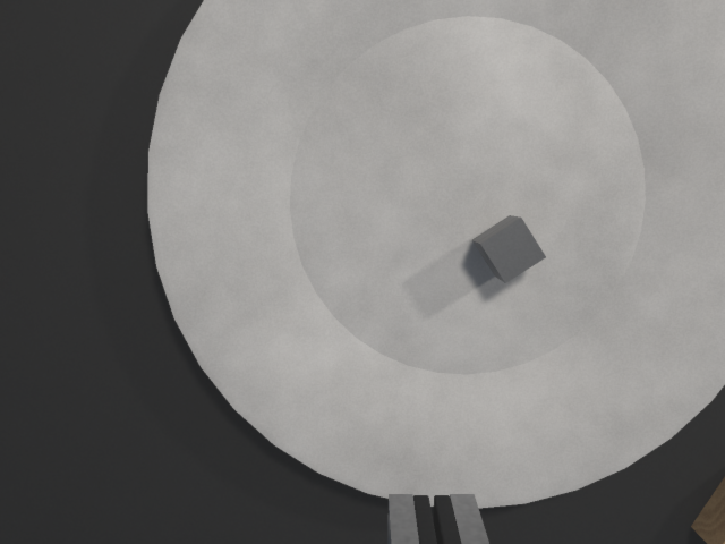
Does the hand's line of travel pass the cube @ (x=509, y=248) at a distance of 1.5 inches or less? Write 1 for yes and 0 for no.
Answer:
0
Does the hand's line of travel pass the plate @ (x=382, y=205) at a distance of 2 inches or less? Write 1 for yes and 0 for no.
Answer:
1
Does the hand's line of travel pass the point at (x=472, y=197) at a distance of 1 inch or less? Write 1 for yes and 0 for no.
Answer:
0
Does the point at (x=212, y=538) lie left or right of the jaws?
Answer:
Left.
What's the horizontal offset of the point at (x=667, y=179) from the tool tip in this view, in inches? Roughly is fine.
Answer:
Right: 5 inches.
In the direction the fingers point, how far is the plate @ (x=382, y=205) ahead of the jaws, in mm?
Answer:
173 millimetres.
